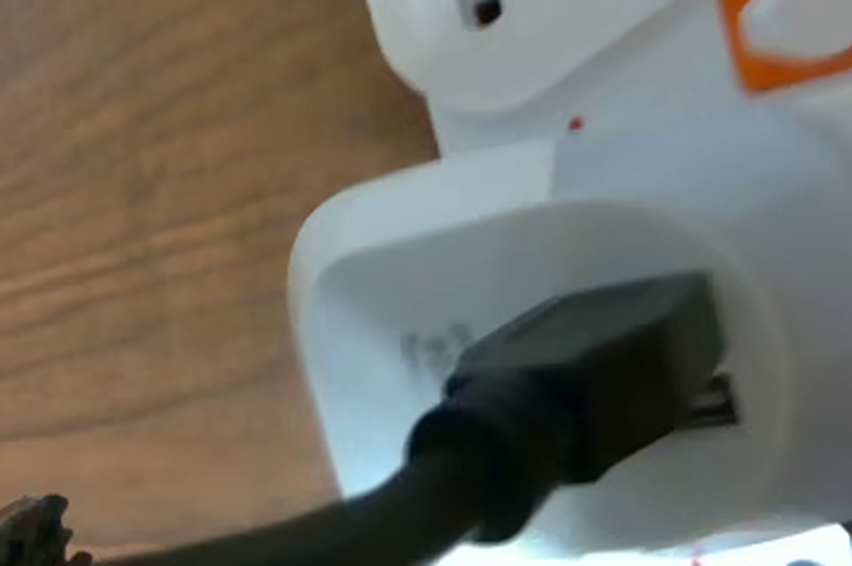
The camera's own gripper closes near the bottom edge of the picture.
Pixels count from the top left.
The TCP reaches the black plug after a tool-frame translation of 0.01 m to the right, 0.04 m up and 0.03 m back.
The left-right offset of the white adapter seen at (518, 223) with respect to the end effector is 0.01 m to the right.
